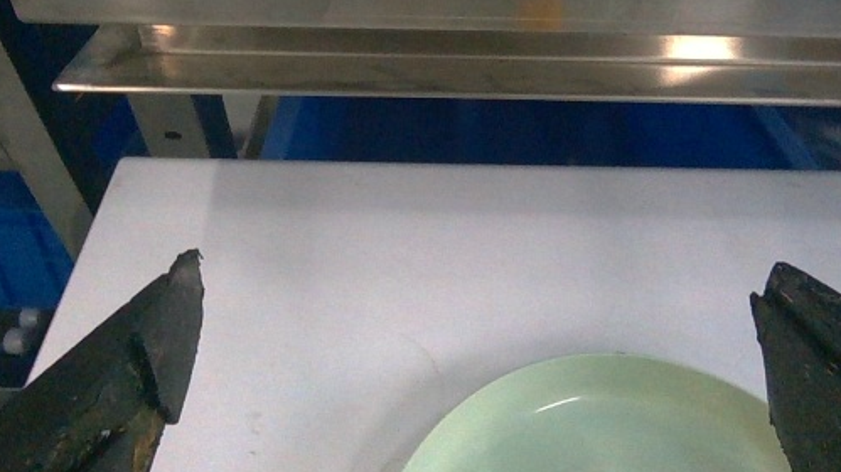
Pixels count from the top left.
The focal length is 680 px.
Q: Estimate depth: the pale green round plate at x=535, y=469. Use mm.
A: Roughly 248 millimeters.
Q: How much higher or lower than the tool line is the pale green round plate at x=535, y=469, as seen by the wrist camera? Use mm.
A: Shift 157 millimeters down to line up.
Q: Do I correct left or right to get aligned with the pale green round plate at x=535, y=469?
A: Should be right.
